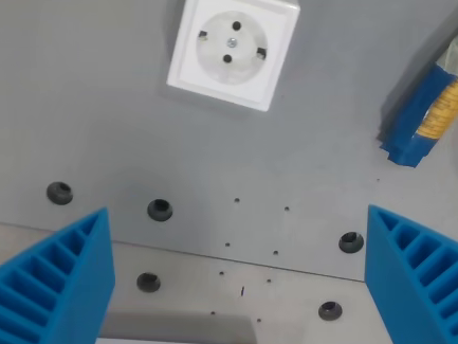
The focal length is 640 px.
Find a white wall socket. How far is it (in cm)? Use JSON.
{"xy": [237, 25], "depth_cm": 36.9}
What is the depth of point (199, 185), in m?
0.448
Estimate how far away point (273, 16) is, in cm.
35.0
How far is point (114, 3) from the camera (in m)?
0.395
